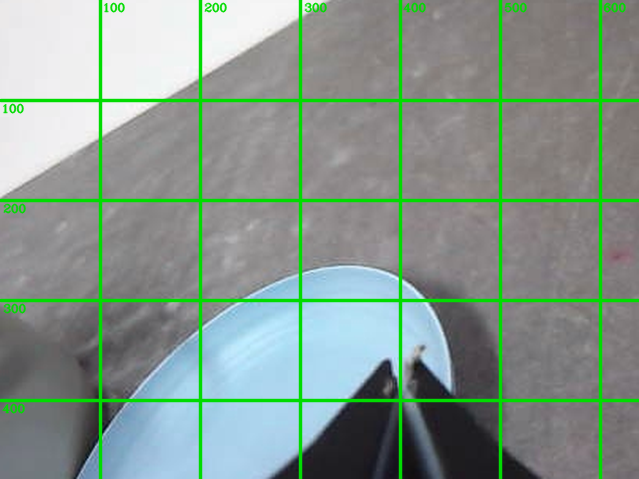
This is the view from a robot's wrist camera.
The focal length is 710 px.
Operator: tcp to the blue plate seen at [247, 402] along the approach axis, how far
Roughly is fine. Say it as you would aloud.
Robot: one hundred eighty-one millimetres
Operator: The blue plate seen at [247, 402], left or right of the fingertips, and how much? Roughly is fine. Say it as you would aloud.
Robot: seventy-five millimetres to the left
